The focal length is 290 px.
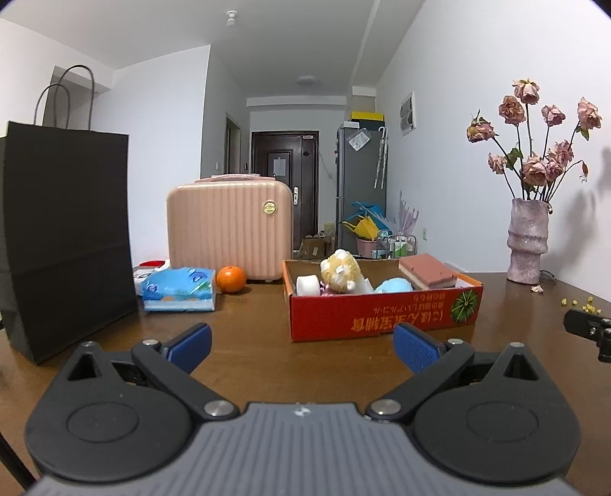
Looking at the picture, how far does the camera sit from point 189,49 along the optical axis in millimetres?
2398

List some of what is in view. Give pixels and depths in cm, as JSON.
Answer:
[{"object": "brown wooden table", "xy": [248, 335], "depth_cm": 40.6}, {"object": "shallow red cardboard box", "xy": [382, 310], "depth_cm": 39.3}, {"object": "blue tissue pack", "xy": [179, 289], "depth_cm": 46.6}, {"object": "orange fruit", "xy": [231, 279], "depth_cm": 58.1}, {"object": "pink sponge block", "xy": [428, 269], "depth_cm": 47.5}, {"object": "yellow plush toy", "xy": [340, 269], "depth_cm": 41.1}]

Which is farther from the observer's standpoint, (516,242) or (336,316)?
(516,242)

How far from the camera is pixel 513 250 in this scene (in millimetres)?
673

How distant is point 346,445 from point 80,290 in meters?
0.452

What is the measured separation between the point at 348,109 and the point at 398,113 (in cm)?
175.0

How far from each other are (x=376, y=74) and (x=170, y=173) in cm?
271.8

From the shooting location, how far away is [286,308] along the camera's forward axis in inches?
20.46

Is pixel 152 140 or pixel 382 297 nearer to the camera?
pixel 382 297

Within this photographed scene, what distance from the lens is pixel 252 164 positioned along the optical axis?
4.829 meters

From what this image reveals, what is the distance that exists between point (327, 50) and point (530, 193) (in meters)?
3.019

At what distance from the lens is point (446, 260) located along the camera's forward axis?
1.634 m

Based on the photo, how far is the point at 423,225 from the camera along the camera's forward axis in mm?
2025

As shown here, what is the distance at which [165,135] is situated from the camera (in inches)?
102.59

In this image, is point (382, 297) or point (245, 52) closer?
point (382, 297)

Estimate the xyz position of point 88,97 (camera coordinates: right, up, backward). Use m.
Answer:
(-2.808, 2.049, -2.475)

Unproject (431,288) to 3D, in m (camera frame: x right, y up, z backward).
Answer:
(0.210, -0.054, -0.435)

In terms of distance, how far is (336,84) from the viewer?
3693mm
